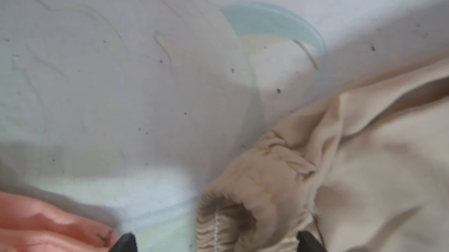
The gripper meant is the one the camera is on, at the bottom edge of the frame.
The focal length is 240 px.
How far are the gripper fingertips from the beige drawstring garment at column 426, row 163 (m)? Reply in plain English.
That's about 0.099 meters.
